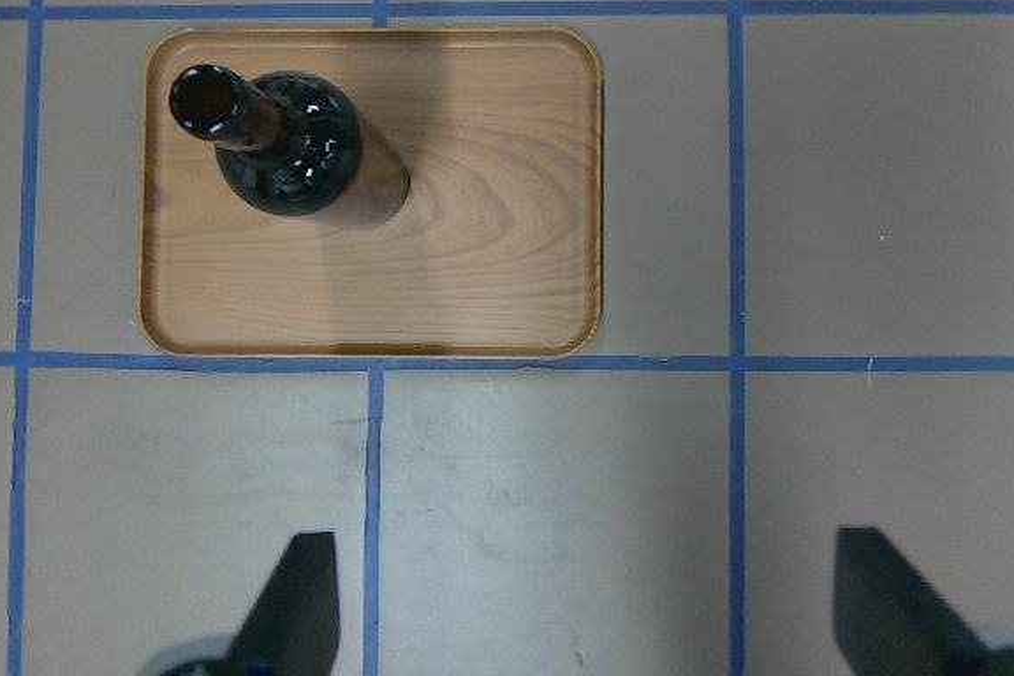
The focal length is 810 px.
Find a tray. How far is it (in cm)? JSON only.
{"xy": [486, 263], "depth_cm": 54.8}
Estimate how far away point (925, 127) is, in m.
0.54
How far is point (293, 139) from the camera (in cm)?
35.6
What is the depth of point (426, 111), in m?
0.55
